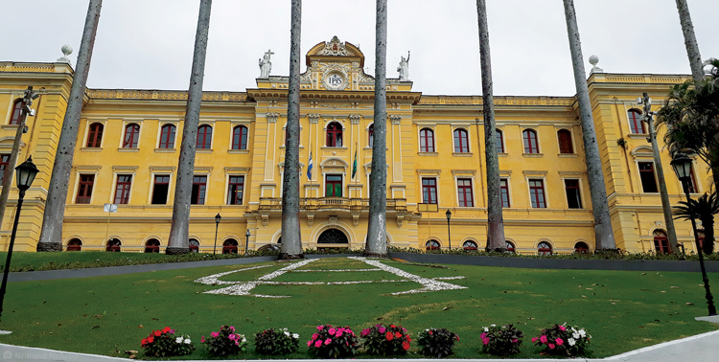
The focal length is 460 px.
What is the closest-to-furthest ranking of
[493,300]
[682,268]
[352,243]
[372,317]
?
[372,317]
[493,300]
[682,268]
[352,243]

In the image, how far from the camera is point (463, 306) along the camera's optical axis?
9.07 meters

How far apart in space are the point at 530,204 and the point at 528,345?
28.1m

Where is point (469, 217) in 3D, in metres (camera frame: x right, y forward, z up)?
(7.67, 32.03, -2.58)

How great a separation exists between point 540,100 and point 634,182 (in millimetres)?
9023

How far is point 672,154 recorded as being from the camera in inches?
840

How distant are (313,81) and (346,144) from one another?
5157mm

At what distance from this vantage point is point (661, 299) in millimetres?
10031

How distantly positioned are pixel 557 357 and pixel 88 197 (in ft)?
109

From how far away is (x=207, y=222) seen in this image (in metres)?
31.1

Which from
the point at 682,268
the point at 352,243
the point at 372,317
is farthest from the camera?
the point at 352,243

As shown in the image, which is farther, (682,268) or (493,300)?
(682,268)

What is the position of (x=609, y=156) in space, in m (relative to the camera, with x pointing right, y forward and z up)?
(16.81, 30.86, 1.65)

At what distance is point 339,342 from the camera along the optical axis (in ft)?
19.8

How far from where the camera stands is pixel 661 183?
867 inches

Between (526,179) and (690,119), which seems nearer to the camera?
(690,119)

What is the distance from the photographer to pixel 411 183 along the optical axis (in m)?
31.7

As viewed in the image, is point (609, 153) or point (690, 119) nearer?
point (690, 119)

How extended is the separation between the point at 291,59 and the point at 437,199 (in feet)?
53.3

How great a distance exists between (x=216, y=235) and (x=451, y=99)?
19.8 m

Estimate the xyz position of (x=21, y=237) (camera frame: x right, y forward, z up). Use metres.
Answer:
(-20.36, 27.62, -3.44)

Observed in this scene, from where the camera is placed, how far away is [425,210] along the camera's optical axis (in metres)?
32.2

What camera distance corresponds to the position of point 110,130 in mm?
33094
